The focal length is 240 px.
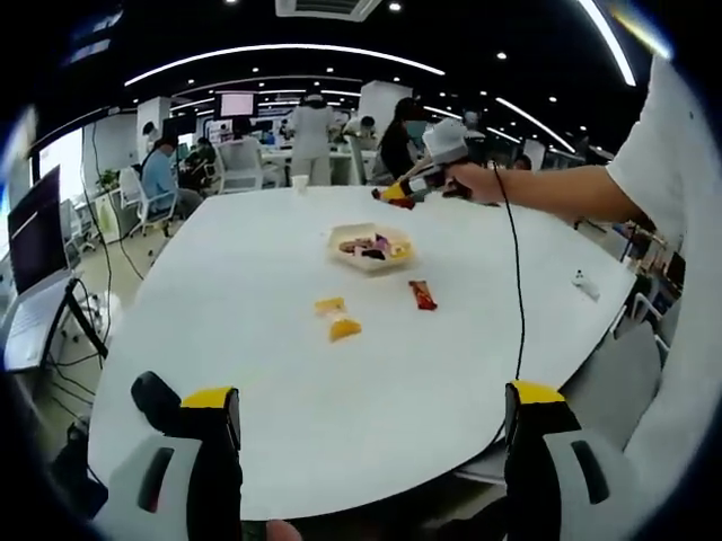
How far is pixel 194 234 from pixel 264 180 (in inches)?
66.47

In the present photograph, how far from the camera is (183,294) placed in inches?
14.64

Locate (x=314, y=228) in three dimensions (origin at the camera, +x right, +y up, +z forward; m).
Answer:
(-0.155, 0.139, 0.669)

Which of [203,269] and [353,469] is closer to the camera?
[353,469]

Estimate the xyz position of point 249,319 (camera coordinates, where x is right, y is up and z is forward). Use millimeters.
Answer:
(-193, -71, 353)

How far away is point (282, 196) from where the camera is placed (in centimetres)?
93.3

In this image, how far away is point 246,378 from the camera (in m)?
0.27

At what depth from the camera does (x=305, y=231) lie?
2.118ft

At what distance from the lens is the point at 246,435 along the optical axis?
20.0 centimetres

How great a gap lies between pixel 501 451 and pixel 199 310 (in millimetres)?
513

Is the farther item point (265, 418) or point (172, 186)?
point (172, 186)

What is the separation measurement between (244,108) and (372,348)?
9.642ft

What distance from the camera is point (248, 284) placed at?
16.82 inches

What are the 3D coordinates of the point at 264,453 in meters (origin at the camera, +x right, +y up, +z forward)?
(-0.112, -0.192, 0.187)

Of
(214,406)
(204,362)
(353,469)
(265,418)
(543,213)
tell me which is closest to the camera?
(214,406)

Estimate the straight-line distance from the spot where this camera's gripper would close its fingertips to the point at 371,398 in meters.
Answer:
0.18

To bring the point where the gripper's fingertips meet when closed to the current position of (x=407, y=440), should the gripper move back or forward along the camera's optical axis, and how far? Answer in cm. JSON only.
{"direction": "forward", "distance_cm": 9.8}

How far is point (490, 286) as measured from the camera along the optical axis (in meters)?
0.50

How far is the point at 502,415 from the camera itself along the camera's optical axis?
24.5 centimetres

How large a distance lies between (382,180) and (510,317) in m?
1.22

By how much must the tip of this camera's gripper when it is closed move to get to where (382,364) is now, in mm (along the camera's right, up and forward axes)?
(23, -71, 190)

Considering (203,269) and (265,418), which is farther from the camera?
(203,269)

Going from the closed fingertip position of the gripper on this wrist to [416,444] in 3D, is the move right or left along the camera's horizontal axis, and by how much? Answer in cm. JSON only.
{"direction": "right", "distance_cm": 5.8}

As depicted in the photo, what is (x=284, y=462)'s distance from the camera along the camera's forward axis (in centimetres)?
18.4

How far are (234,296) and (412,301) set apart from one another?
333 mm

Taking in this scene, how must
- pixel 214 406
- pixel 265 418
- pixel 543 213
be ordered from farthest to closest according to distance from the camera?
pixel 543 213, pixel 265 418, pixel 214 406

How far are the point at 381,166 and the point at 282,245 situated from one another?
1071mm
